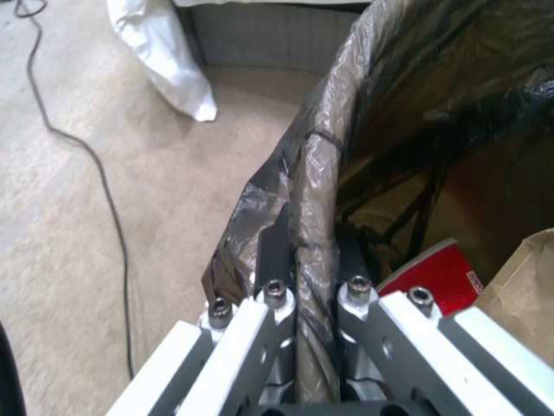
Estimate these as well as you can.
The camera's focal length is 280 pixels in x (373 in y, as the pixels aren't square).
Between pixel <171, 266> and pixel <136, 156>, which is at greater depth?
pixel <136, 156>

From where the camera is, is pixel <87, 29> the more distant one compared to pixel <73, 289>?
yes

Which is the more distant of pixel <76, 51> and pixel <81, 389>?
pixel <76, 51>

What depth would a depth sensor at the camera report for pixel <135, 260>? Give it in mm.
589mm

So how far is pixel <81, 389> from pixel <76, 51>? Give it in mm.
934mm

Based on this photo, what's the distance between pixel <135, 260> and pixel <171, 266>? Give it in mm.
82mm

